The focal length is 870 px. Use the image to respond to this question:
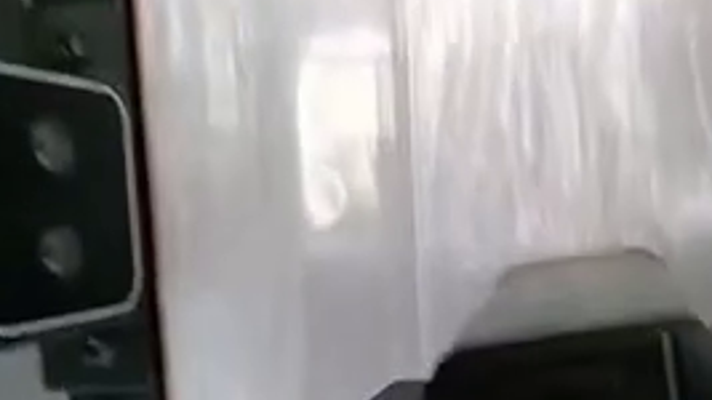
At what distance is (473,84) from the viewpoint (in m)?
0.171

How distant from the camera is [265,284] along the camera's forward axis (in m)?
0.182

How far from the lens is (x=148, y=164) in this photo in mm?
187

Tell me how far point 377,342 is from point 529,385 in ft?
0.319

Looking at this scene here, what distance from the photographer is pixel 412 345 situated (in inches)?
6.85

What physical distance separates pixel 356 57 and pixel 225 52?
27 millimetres

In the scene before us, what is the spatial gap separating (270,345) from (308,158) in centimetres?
3.9

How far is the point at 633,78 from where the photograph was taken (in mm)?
163

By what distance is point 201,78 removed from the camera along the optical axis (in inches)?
7.26

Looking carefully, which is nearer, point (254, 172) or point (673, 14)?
point (673, 14)

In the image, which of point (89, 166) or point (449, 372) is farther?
point (89, 166)

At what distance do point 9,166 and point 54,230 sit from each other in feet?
0.044

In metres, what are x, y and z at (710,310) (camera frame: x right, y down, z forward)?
(0.068, 0.021, 0.159)

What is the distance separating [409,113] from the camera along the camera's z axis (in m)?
0.174

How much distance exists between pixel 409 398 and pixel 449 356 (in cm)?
1.5

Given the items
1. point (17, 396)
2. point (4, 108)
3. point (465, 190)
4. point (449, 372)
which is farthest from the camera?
point (17, 396)

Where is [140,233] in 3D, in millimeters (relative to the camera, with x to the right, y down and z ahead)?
(-42, 7, 185)

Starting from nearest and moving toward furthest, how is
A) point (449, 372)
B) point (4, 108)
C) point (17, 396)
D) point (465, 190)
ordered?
point (449, 372)
point (4, 108)
point (465, 190)
point (17, 396)

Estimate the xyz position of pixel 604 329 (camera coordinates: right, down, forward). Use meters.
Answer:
(0.024, 0.012, 0.080)

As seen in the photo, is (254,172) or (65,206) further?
(254,172)

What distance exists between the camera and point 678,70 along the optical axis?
6.33 inches

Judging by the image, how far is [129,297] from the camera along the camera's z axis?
170 millimetres

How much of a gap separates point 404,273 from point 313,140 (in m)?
0.032
